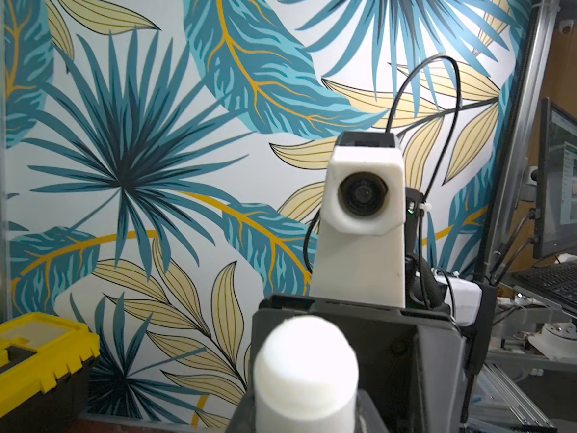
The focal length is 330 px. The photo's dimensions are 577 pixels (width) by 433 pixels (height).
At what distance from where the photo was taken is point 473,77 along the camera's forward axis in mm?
624

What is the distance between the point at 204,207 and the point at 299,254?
216 mm

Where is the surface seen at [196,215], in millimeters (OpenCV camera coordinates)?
(-187, -2, 688)

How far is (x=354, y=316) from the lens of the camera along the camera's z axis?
15.4 cm

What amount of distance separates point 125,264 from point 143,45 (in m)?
0.410

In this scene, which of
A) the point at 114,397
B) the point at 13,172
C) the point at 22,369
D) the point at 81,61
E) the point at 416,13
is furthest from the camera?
the point at 114,397

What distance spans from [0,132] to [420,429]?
33.91 inches

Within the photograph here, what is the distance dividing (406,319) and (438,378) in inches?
1.45

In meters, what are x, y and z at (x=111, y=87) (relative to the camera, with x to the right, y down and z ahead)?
(-0.341, -0.233, 0.655)

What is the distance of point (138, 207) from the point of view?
0.691m

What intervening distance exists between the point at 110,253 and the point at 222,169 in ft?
0.962

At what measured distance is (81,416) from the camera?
2.309 feet

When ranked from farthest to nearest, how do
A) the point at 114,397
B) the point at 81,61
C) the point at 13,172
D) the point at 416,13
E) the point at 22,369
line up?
the point at 114,397
the point at 13,172
the point at 81,61
the point at 416,13
the point at 22,369

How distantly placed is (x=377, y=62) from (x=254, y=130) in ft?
0.872

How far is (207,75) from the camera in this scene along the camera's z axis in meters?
0.641

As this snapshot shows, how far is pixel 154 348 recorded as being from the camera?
74.2 centimetres

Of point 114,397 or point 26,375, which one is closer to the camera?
point 26,375

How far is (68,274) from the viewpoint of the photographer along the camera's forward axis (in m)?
0.723

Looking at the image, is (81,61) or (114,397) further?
(114,397)

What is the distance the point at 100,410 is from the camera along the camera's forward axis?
77.2 centimetres

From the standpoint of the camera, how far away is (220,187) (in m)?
0.676

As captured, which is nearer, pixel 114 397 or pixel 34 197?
pixel 34 197

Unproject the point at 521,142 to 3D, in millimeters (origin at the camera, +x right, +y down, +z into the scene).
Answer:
(450, -133, 616)
